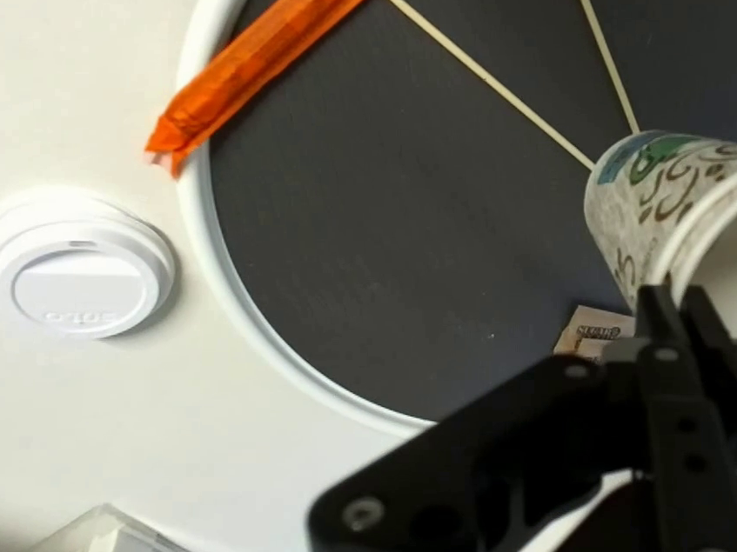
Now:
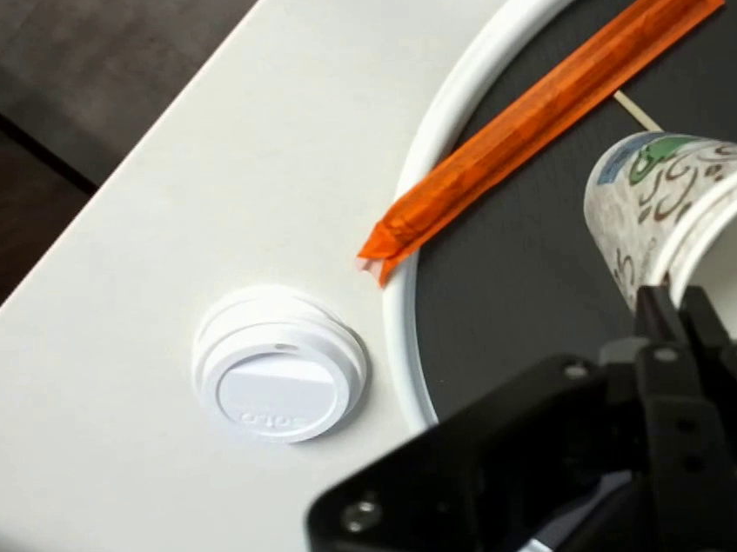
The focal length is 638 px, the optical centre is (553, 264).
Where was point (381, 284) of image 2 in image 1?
[173, 176]
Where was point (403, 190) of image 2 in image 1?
[183, 80]
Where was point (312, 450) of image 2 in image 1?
[124, 344]
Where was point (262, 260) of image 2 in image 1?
[39, 160]
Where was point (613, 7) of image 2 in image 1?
out of view
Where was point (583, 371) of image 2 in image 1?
on the gripper
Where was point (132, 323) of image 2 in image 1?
out of view
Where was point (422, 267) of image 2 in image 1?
[214, 156]
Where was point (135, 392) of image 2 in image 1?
out of view
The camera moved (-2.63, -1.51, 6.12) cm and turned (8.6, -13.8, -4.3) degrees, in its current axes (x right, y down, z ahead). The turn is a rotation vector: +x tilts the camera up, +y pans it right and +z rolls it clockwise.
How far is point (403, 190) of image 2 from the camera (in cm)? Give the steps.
Match in image 1: (183, 80)
Lens distortion: small
With the camera's turn undone = (183, 80) rotated by (-8.6, 13.8, 4.3) degrees = (383, 175)
Disparity in x = 383 - 403 = -20 px
Pixels from centre = 383 - 553 = -170 px
Depth = (focal length × move right - pixels from centre × move ahead) / disparity = (638 × (-2.63) - (-170) × 6.12) / (-20) = (-1677.94 - (-1040.4)) / (-20) = -637.54 / (-20) = 31.9 cm
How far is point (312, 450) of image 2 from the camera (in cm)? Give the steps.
Match in image 1: (124, 344)
Lens distortion: small
With the camera's turn undone = (124, 344) rotated by (-8.6, 13.8, 4.3) degrees = (304, 404)
Disparity in y = 404 - 450 = -46 px
Pixels from centre = 404 - 264 = 140 px
Depth = (focal length × move down - pixels from centre × move ahead) / disparity = (638 × (-1.51) - 140 × 6.12) / (-46) = (-963.38 - 856.8) / (-46) = -1820.18 / (-46) = 39.6 cm
